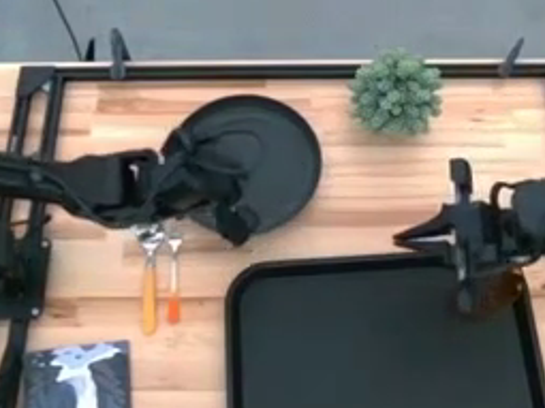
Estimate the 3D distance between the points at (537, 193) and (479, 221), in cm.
6.9
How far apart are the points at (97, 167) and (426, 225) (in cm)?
39.5
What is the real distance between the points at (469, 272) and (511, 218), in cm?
8.1
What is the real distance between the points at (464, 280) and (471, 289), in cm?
1.2
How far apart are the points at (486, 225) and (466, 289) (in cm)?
8.0
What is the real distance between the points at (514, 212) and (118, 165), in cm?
46.3
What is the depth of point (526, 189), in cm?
70.9
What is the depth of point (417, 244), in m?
0.824
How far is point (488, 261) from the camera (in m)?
0.730
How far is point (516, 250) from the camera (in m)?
0.778
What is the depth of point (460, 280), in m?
0.777
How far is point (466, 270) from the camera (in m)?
0.802
